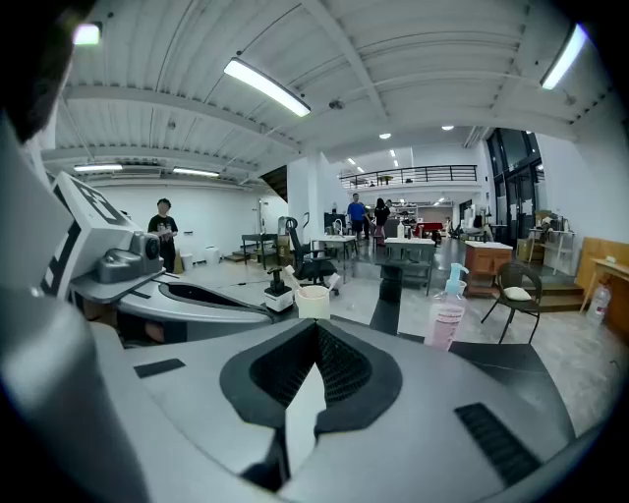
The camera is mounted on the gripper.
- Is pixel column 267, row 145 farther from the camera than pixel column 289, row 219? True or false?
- true
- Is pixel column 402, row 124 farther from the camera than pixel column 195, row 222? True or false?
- false
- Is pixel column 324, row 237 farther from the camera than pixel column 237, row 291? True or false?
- true
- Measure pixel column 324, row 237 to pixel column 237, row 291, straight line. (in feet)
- 6.1 feet
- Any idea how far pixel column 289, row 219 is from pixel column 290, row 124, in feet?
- 6.3 feet
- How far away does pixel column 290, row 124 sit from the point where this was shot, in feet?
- 7.4 feet
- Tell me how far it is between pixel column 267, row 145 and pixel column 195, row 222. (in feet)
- 11.0 feet
